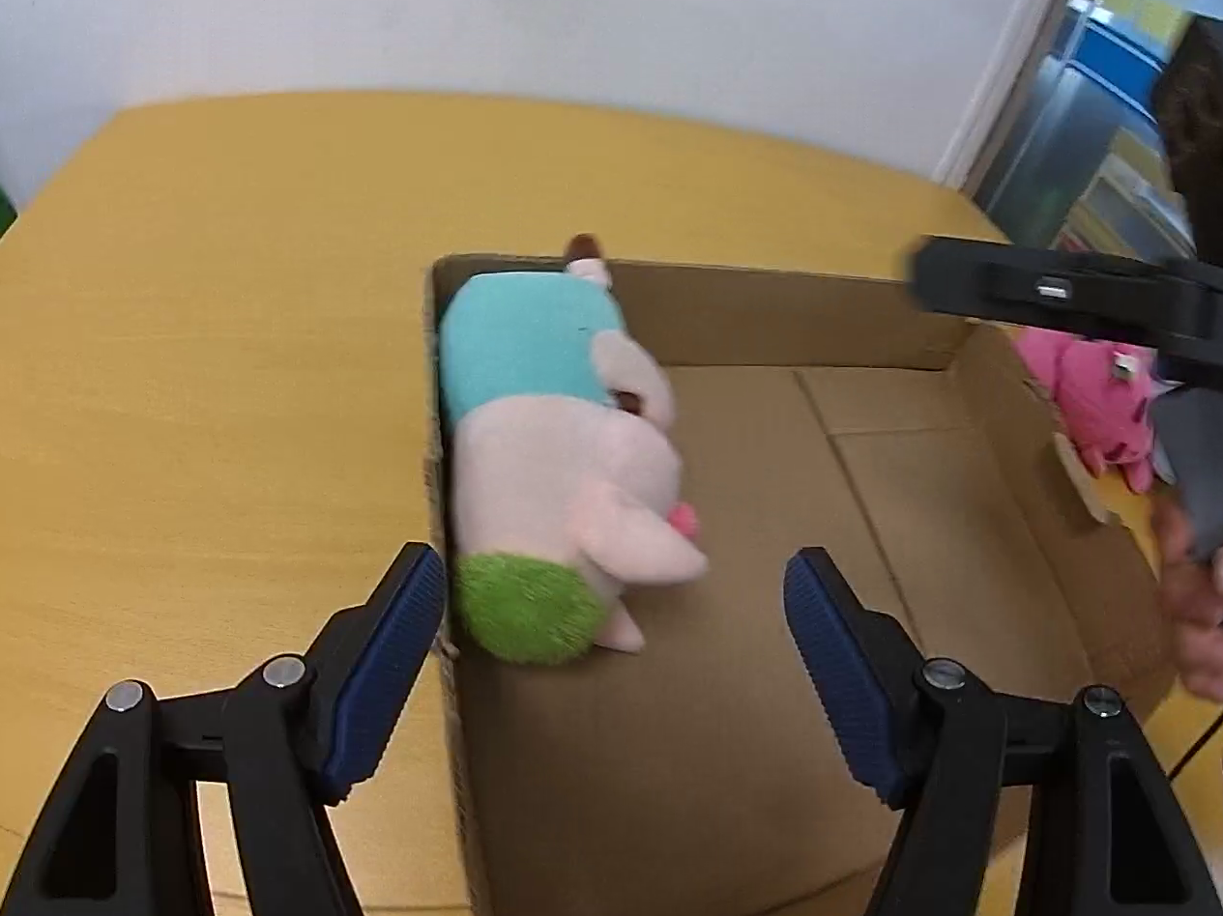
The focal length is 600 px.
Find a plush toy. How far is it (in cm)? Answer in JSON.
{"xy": [562, 456], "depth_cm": 22.5}
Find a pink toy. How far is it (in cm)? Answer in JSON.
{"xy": [1092, 399], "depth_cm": 44.9}
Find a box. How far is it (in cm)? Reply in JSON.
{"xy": [899, 323], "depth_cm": 42.6}
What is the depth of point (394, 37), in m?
0.620
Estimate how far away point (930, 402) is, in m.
0.445
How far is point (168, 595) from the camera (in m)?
0.212
